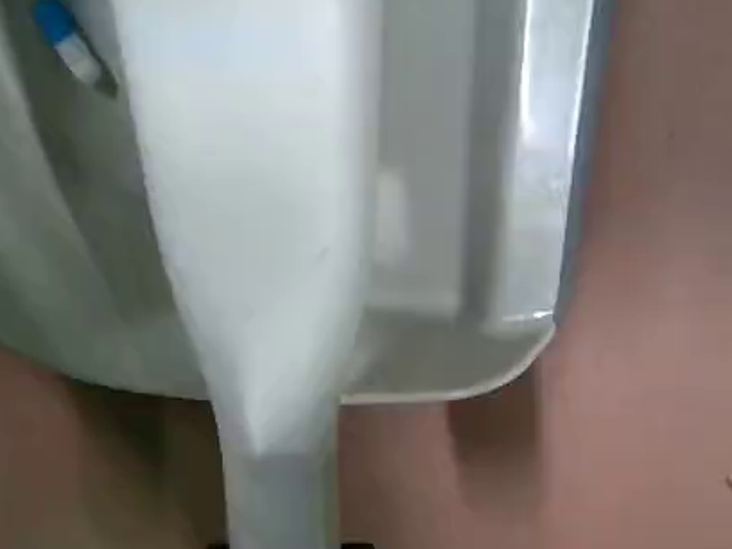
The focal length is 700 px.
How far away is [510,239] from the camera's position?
18.9 centimetres

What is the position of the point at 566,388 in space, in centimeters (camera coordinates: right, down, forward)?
(6.0, 3.4, 20.9)

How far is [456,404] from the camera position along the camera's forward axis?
0.22m

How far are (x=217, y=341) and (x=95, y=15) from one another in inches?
3.75

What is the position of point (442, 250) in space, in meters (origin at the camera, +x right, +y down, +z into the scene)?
(0.021, -0.006, 0.193)

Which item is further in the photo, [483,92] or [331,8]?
[483,92]

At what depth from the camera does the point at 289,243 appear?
0.10 m

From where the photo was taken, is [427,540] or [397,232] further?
[427,540]

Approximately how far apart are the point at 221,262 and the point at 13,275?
10.4cm

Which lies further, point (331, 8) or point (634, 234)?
point (634, 234)

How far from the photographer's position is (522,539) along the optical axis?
23.8 cm

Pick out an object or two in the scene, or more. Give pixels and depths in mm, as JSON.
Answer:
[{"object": "slim white brush", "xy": [244, 221], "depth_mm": 97}]

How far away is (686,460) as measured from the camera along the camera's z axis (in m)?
0.21

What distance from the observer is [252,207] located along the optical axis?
0.10 metres

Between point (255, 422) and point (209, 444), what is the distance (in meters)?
0.14

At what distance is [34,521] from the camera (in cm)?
27.4

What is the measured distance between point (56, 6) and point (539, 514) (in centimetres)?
20.5

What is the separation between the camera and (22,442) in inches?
9.98
